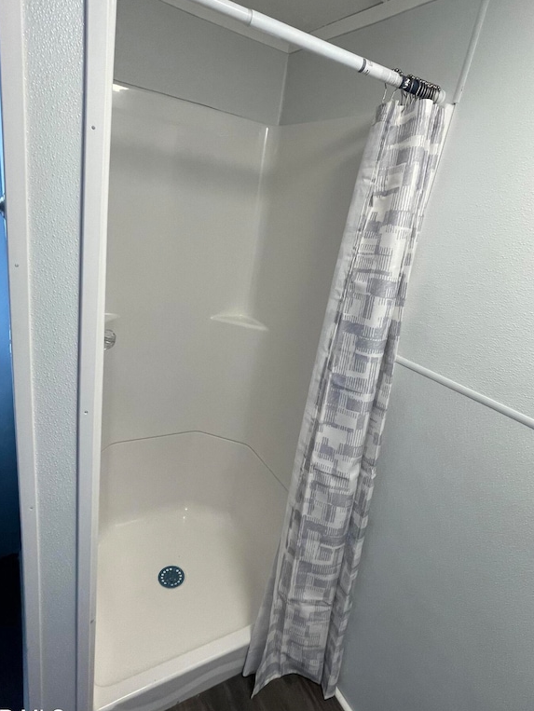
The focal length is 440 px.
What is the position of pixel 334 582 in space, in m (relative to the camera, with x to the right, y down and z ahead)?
(0.20, 0.67, 1.30)

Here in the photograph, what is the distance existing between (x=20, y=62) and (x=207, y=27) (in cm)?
118

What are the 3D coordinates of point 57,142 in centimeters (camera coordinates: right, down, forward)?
(-31, -32, 65)

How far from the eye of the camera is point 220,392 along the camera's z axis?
6.42ft

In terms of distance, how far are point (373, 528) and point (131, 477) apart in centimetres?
108

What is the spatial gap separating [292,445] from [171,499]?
0.70m

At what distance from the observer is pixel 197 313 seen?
6.06 ft

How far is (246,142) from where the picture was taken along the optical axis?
68.7 inches

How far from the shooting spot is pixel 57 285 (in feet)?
2.36

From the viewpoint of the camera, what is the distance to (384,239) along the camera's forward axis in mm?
1032

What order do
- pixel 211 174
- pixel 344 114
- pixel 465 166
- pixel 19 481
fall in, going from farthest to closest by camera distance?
pixel 211 174, pixel 344 114, pixel 465 166, pixel 19 481

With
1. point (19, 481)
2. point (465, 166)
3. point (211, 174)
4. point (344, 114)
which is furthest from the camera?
point (211, 174)

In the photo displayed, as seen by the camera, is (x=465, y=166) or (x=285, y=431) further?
(x=285, y=431)

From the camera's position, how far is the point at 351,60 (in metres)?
0.92

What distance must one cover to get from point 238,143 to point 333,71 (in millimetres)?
438

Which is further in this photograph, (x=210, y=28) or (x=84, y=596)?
(x=210, y=28)

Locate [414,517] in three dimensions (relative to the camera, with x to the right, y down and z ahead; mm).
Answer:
(377, 416, 1131)

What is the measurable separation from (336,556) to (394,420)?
43cm

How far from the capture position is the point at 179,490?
2017 mm

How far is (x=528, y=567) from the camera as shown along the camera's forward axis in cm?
89

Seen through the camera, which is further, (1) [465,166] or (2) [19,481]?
(1) [465,166]

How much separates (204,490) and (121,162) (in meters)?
1.41

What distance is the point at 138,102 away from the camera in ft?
4.89
